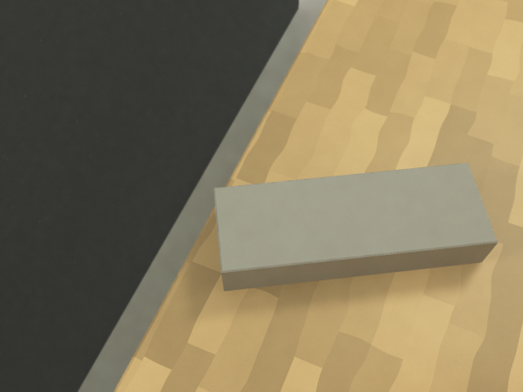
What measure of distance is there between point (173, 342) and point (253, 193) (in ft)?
0.337

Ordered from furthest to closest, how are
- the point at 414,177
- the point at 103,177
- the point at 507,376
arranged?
the point at 103,177, the point at 414,177, the point at 507,376

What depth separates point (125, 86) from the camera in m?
0.888

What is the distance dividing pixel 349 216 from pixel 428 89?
15.5 cm

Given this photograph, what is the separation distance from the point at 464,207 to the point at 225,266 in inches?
6.01

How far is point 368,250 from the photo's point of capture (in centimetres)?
33.8

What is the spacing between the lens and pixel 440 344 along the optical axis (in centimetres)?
34.0

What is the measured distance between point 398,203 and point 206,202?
103.0cm

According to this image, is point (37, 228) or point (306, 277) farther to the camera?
point (37, 228)

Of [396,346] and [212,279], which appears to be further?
[212,279]

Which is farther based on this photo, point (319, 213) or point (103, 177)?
point (103, 177)

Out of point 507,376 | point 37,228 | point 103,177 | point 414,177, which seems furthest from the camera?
point 103,177

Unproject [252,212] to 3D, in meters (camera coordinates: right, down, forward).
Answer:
(-0.005, 0.010, 0.351)

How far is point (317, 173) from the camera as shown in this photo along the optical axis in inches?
15.84

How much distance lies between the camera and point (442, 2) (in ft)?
1.624

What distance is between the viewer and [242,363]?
0.334 metres

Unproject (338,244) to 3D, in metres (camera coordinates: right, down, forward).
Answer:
(0.046, 0.029, 0.340)

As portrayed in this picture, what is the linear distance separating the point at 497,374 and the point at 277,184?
0.564ft

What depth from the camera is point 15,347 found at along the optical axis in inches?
33.52

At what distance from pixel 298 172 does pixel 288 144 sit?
0.085 ft

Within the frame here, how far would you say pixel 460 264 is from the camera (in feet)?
1.195

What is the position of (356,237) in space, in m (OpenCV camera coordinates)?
(0.057, 0.025, 0.342)

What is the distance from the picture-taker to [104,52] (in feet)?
2.622
